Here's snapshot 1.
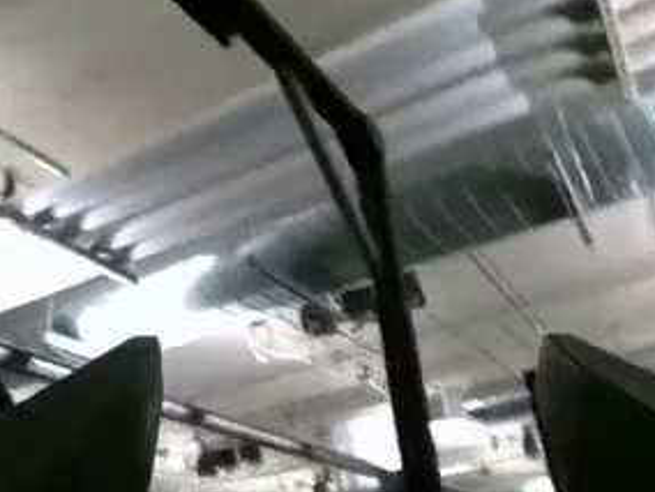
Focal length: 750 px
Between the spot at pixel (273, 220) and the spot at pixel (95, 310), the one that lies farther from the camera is the spot at pixel (95, 310).
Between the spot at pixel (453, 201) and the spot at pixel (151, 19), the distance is one hundred thirty-six centimetres.
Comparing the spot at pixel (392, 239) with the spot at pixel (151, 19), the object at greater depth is the spot at pixel (151, 19).
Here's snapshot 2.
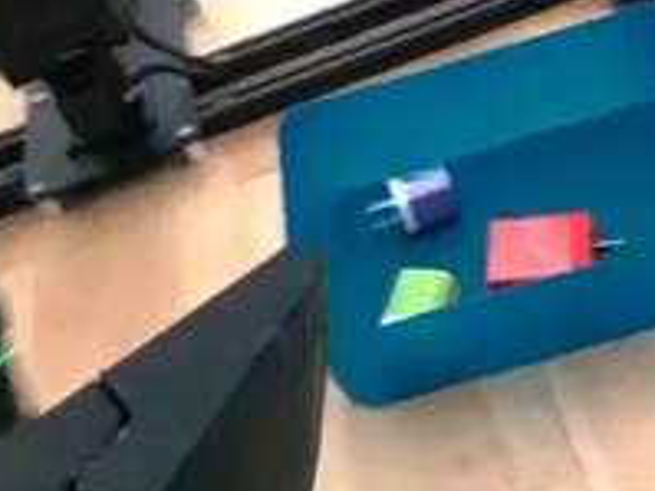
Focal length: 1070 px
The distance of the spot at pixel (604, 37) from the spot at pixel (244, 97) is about twenty-six centimetres.
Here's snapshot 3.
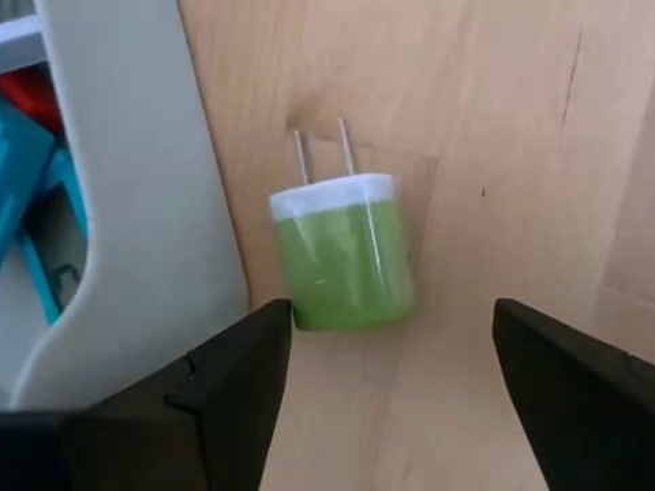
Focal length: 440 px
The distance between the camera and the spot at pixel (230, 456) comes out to seven centimetres.
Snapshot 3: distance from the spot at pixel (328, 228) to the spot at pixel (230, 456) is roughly five centimetres
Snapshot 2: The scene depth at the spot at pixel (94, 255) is seventy-one centimetres.
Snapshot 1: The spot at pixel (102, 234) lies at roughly three hundred six centimetres from the camera.
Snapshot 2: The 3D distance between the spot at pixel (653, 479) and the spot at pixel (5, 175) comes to forty-nine centimetres.
